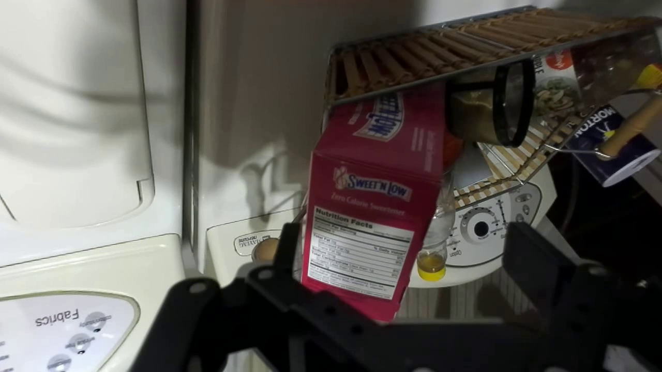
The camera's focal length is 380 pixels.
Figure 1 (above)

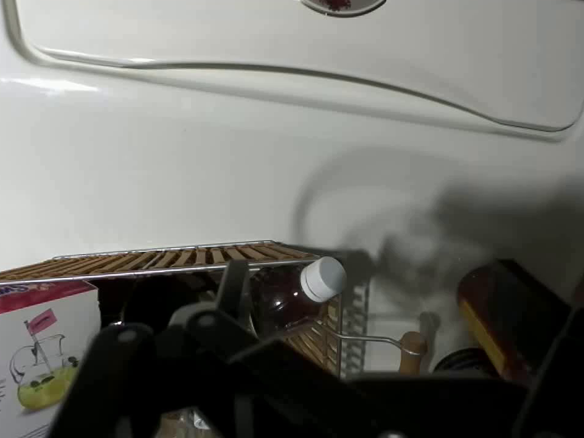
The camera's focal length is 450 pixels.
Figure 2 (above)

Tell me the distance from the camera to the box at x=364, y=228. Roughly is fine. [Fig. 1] about 21cm
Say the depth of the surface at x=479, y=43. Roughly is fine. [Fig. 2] about 40cm
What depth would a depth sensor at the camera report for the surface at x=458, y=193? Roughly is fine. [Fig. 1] about 48cm
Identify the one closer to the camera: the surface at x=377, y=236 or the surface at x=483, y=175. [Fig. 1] the surface at x=377, y=236
